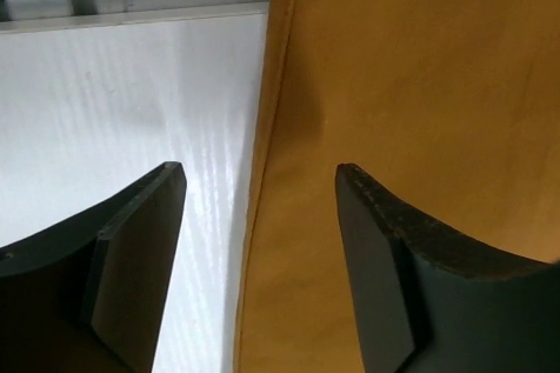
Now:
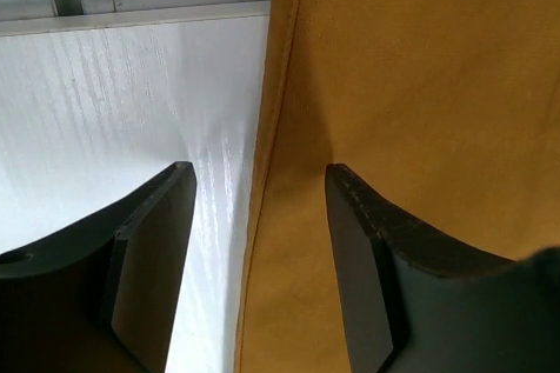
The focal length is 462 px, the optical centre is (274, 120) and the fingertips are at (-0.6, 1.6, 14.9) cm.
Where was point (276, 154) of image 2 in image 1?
[274, 141]
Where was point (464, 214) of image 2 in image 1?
[447, 199]
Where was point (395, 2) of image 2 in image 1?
[381, 1]
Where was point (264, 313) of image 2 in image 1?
[262, 296]
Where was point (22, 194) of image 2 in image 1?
[37, 182]
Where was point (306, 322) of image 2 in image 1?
[303, 305]
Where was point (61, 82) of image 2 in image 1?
[77, 76]
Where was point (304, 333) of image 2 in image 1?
[300, 318]
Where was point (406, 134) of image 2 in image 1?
[393, 123]
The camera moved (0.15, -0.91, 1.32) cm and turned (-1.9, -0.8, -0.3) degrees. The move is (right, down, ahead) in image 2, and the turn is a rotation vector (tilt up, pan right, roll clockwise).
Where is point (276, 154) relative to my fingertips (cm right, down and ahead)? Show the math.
Match in image 1: (274, 141)
Lens distortion: small
Without the rotation = (274, 141) rotated by (1.9, 0.8, 0.3) degrees = (280, 126)
Disparity in y = 126 - 154 = -28 px
Pixels from centre = 126 - 120 = 6 px
Depth = (focal length · move down - pixels from centre · move ahead) / disparity = (462 · (-0.91) - 6 · 1.32) / (-28) = (-420.42 - 7.92) / (-28) = -428.34 / (-28) = 15.3 cm
Right of the camera = (x - centre x) · depth / focal length = (276 - 274) · 15.3 / 462 = 0.1 cm
Down from the camera = (y - centre y) · depth / focal length = (154 - 120) · 15.3 / 462 = 1.1 cm
From the fingertips = (right, down, depth) - fingertips = (0.1, 1.1, 15.3) - (-0.6, 1.6, 14.9) = (0.7, -0.5, 0.4) cm
Between the fingers? maybe
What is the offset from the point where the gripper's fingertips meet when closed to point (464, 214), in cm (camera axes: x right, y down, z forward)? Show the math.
Match in image 1: (447, 199)
Lens distortion: small
Without the rotation = (447, 199) rotated by (1.9, 0.8, 0.3) degrees = (453, 185)
Disparity in y = 185 - 214 = -29 px
Pixels from centre = 185 - 120 = 65 px
Depth = (focal length · move down - pixels from centre · move ahead) / disparity = (462 · (-0.91) - 65 · 1.32) / (-29) = (-420.42 - 85.8) / (-29) = -506.22 / (-29) = 17.5 cm
Right of the camera = (x - centre x) · depth / focal length = (464 - 274) · 17.5 / 462 = 7.2 cm
Down from the camera = (y - centre y) · depth / focal length = (214 - 120) · 17.5 / 462 = 3.6 cm
From the fingertips = (right, down, depth) - fingertips = (7.2, 3.6, 17.5) - (-0.6, 1.6, 14.9) = (7.8, 2.0, 2.6) cm
Between the fingers? no
